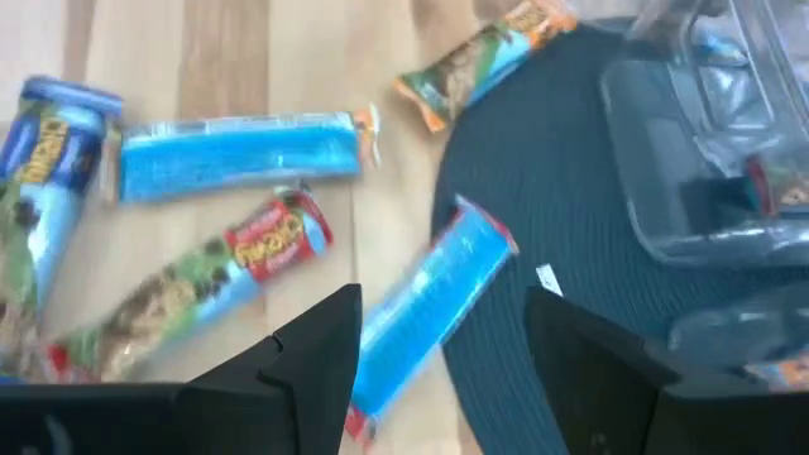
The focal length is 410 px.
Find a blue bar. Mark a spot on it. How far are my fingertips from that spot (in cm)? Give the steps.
Where the fingertips would meet: at (447, 299), depth ≈ 10.9 cm
Blue bar: at (427, 297), depth ≈ 18.6 cm
Ahead = object depth - fingertip depth = 18.6 - 10.9 = 7.7 cm
Right of the fingertips ≈ -0.1 cm
Down from the fingertips ≈ 1.2 cm
Straight-line distance = sqrt(ahead^2 + right^2 + down^2) = sqrt(7.7^2 + (-0.1)^2 + 1.2^2) = 7.8 cm
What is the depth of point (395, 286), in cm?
20.6
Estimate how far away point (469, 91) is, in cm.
23.5
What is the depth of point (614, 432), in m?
0.07
